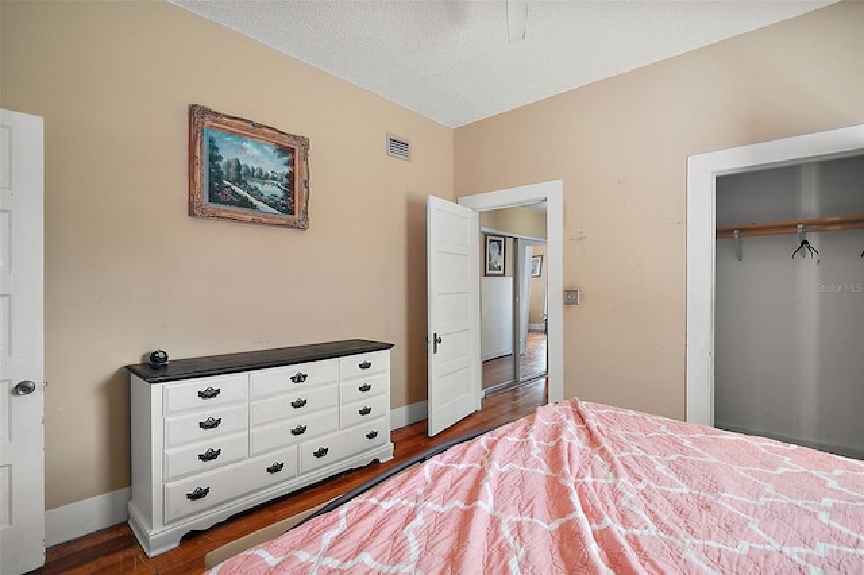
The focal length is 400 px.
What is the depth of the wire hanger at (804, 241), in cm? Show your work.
Opposite edges: (803, 223), (803, 257)
True size ≈ 26.2 cm
Apparent size = 257 - 223 = 34 px
Depth = focal length · true size / apparent size = 400 · 26.2 / 34 = 308.2 cm
